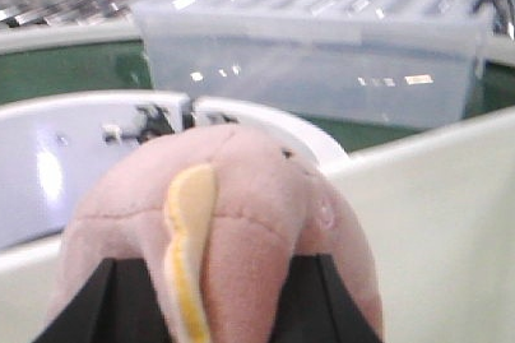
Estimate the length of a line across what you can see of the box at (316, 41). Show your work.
Actual span ≈ 54.5 cm
Opposite edges: (143, 33), (482, 50)
Span in the image = √((482 − 143)² + (50 − 33)²) = 339 px
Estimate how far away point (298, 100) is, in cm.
100.8
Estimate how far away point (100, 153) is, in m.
1.051
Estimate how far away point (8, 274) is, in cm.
28.9
